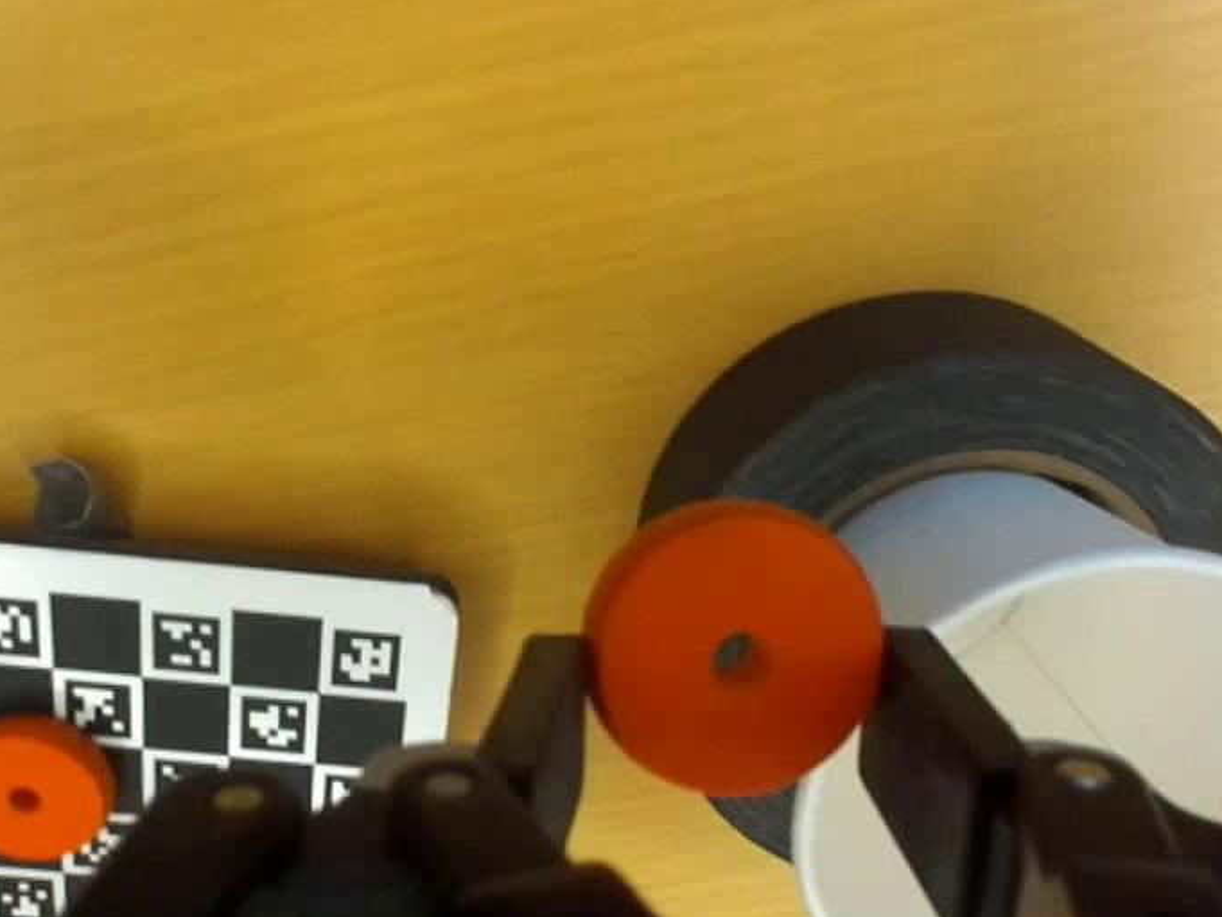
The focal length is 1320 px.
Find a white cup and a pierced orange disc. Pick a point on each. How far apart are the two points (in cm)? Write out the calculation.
White cup: pixel (1145, 652), depth ≈ 25.1 cm
Pierced orange disc: pixel (731, 620), depth ≈ 16.1 cm
Gap across the image ≈ 9.6 cm
Depth gap = 25.1 - 16.1 = 9.0 cm
Straight-line distance = √(gap across the image² + depth gap²) = √(9.6² + 9.0²) = 13.2 cm
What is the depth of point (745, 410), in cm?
26.0
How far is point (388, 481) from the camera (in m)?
0.30
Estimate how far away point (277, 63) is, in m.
0.26
